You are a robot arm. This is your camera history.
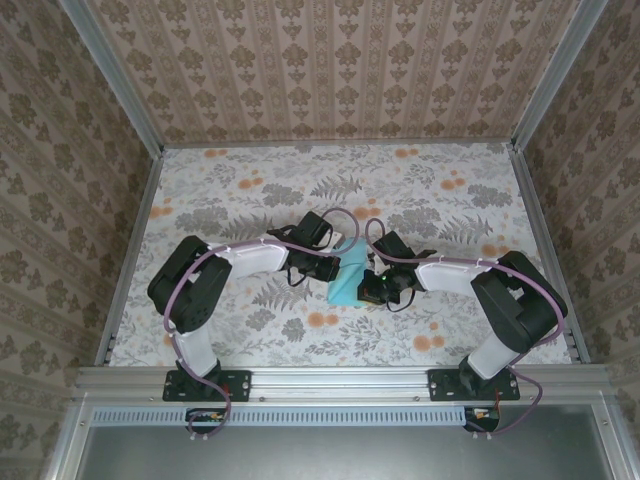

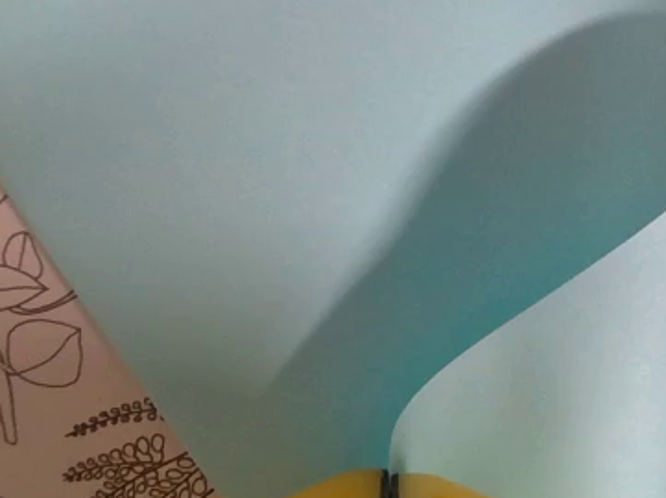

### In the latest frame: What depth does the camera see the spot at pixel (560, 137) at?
Roughly 0.111 metres from the viewpoint.

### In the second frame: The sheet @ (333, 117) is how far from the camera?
About 0.100 metres.

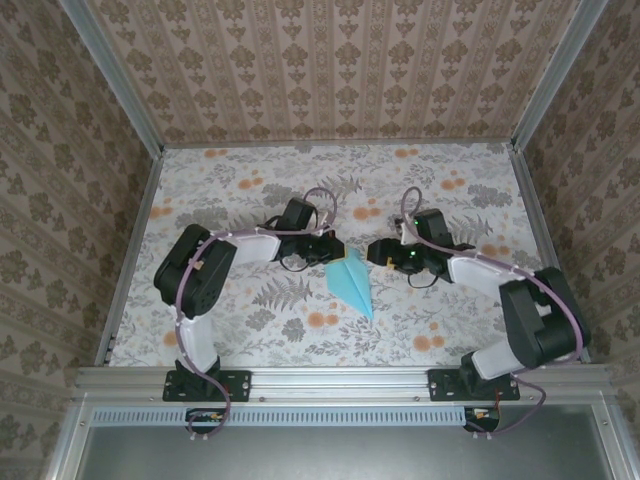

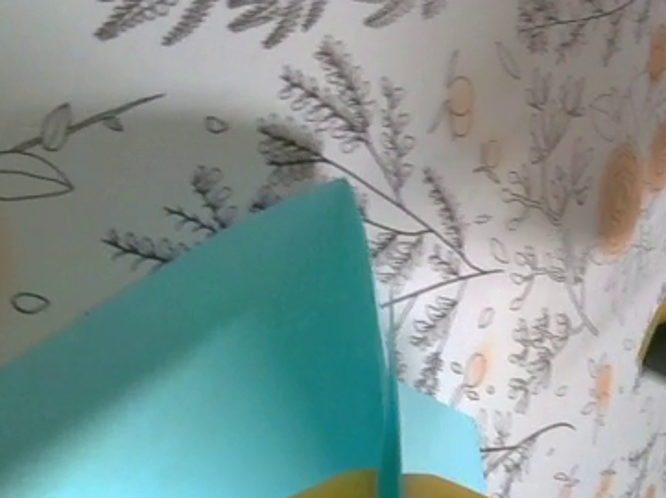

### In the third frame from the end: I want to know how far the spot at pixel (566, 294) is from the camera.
Approximately 0.112 metres.

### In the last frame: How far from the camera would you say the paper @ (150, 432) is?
Maybe 0.108 metres.

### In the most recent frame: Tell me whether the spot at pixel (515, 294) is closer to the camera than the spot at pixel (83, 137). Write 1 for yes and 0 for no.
0

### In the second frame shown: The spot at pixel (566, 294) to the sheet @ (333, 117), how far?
It's about 0.046 metres.

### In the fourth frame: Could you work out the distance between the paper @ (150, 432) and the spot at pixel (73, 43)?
Approximately 0.056 metres.

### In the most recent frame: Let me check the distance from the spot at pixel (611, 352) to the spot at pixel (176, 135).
I'd say 0.201 metres.

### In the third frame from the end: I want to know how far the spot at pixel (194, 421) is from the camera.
Close to 0.098 metres.

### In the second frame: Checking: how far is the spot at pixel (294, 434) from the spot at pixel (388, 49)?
Roughly 0.056 metres in a straight line.

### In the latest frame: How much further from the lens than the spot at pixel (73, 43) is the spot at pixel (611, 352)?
The gap is 0.162 metres.

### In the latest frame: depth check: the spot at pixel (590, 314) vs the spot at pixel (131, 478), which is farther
I'd go with the spot at pixel (590, 314).

